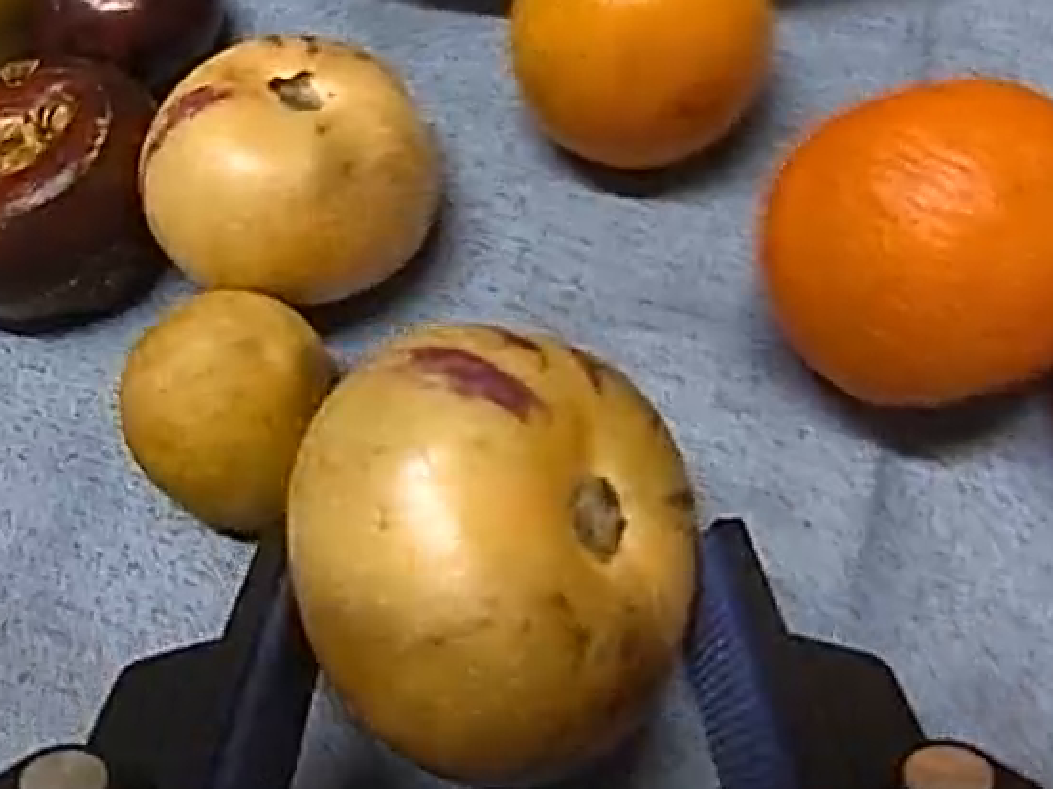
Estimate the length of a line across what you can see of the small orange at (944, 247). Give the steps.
True span ≈ 3.5 cm
Edge pixels: (906, 88), (980, 396)
Apparent span = √((980 - 906)² + (396 - 88)²) = 317 px
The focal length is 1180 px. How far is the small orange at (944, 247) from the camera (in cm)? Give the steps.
Distance = focal length · true span / apparent span = 1180 · 3.5 / 317 = 13.0 cm
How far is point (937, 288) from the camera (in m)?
0.119
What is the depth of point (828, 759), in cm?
8.0
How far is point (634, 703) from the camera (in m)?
0.103
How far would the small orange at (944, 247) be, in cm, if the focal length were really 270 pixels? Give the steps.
Distance = focal length · true span / apparent span = 270 · 3.5 / 317 = 3.0 cm
